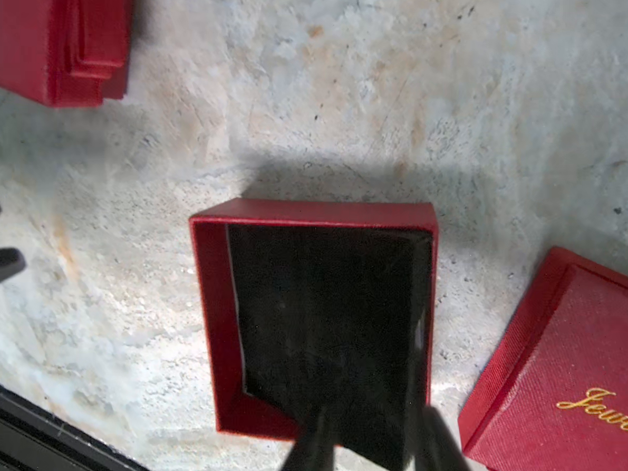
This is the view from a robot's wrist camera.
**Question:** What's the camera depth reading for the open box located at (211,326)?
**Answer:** That's 13.2 cm.

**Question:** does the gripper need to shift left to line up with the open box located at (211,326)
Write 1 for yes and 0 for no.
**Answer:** 1

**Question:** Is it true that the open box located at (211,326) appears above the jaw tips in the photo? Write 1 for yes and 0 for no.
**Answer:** 1.

